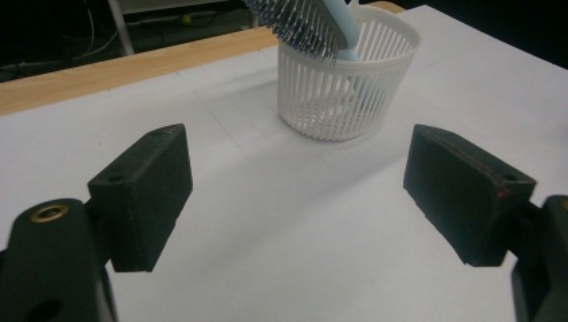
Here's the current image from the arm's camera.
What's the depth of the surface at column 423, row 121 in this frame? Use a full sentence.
From the viewpoint of this photo, the surface at column 423, row 121 is 34.2 centimetres away.
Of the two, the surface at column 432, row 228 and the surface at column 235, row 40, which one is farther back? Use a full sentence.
Between the surface at column 432, row 228 and the surface at column 235, row 40, the one lying at greater depth is the surface at column 235, row 40.
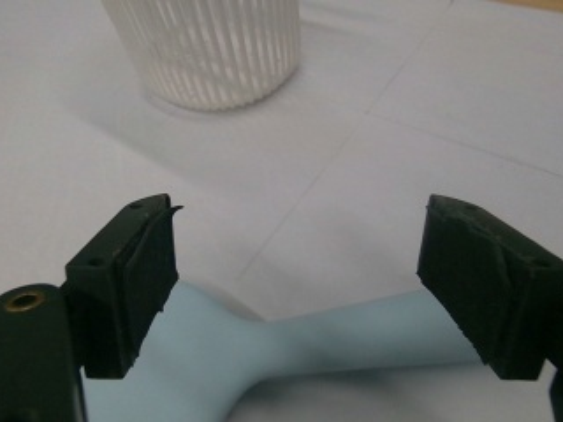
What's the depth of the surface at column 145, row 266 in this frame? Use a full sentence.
From the viewpoint of this photo, the surface at column 145, row 266 is 8.1 centimetres away.
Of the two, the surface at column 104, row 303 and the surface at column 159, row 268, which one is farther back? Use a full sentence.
Between the surface at column 104, row 303 and the surface at column 159, row 268, the one lying at greater depth is the surface at column 159, row 268.
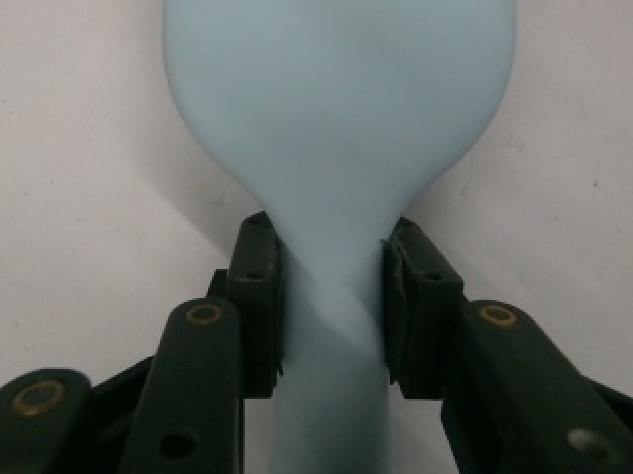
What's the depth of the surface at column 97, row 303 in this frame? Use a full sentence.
From the viewpoint of this photo, the surface at column 97, row 303 is 11.3 centimetres away.
